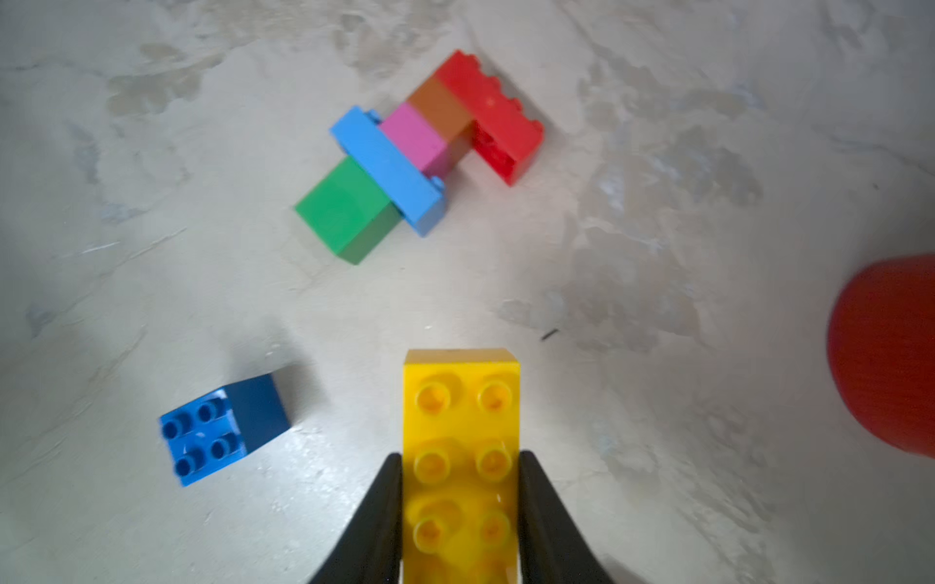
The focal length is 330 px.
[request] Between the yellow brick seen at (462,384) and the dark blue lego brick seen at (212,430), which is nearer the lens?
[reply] the yellow brick
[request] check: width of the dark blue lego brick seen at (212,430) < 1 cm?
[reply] no
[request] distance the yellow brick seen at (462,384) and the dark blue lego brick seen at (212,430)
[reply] 13.4 cm
